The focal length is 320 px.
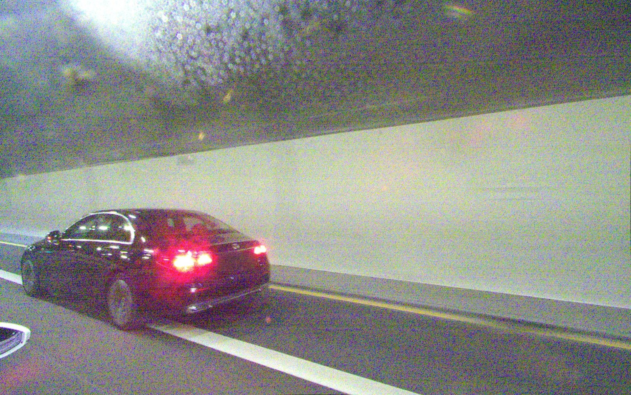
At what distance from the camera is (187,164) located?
9.99 meters

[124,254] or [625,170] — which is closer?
[124,254]

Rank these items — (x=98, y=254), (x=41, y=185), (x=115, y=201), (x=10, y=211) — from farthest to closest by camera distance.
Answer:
(x=10, y=211) > (x=41, y=185) > (x=115, y=201) > (x=98, y=254)

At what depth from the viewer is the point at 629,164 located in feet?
15.7

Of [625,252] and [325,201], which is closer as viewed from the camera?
[625,252]

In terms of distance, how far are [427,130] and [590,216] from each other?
9.41ft

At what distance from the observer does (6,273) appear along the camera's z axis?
722 centimetres

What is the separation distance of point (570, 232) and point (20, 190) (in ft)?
78.5

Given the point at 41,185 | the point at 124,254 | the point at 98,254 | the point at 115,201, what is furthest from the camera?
the point at 41,185

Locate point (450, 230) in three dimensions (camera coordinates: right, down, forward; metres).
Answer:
(2.54, 0.50, 6.11)

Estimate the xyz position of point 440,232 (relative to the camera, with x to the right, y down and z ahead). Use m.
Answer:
(2.39, 0.54, 6.19)

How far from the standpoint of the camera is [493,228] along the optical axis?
226 inches

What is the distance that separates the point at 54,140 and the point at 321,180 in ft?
42.2

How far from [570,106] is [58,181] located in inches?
746

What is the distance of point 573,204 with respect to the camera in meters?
5.17

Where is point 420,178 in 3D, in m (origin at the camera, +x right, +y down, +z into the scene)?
(2.09, -0.48, 6.42)

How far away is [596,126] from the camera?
4.91 metres

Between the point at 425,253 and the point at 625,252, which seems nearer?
the point at 625,252

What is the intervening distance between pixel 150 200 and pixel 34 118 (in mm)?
6883

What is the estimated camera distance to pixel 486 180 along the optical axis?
582 centimetres

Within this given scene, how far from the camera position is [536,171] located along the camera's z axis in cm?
541

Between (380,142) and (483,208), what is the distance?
90.8 inches

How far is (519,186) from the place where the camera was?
5541mm
